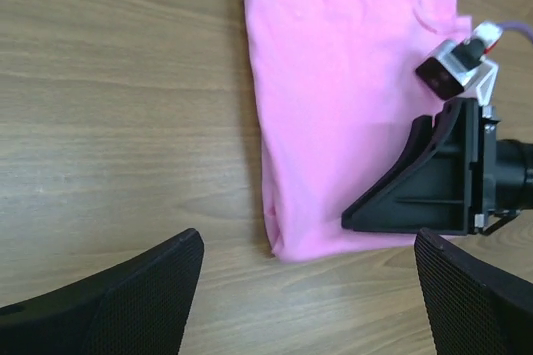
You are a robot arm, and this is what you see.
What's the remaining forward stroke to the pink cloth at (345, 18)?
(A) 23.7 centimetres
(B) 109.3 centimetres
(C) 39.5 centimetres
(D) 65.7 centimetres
A
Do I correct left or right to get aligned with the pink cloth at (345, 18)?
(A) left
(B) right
B
